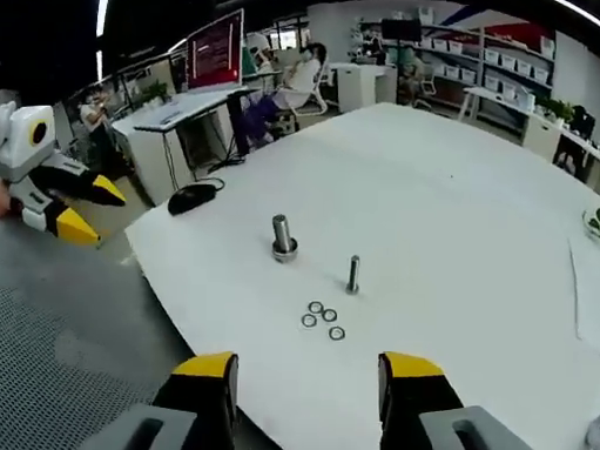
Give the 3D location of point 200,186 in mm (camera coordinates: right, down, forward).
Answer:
(-216, -87, 507)

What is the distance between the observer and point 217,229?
42.2 cm

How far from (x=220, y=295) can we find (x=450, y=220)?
39.3 cm

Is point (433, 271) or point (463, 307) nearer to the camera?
point (463, 307)

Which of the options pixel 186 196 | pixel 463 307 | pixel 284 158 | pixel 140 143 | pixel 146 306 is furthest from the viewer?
pixel 140 143

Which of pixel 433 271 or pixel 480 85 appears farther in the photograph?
pixel 480 85

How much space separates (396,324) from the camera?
254 mm

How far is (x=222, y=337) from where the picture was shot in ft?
0.864

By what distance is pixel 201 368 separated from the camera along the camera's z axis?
79 millimetres

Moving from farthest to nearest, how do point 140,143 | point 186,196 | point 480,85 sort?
point 480,85, point 140,143, point 186,196

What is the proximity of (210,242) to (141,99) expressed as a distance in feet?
10.495

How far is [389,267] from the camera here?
1.052ft

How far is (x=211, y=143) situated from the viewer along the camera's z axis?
2404 millimetres

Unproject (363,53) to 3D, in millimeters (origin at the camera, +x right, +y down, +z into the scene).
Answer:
(1171, -3250, 3744)

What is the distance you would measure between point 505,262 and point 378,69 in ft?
12.714

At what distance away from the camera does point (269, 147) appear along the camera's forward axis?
686 mm

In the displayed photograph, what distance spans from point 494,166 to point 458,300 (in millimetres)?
529

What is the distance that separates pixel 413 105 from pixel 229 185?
4.282 metres

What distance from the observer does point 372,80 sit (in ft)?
10.426

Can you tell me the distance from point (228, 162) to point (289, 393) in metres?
0.565

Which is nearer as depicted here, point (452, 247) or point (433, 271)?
point (433, 271)

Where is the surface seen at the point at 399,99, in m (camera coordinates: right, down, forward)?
(1.690, -2.187, 3.629)

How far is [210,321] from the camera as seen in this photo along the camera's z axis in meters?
0.282
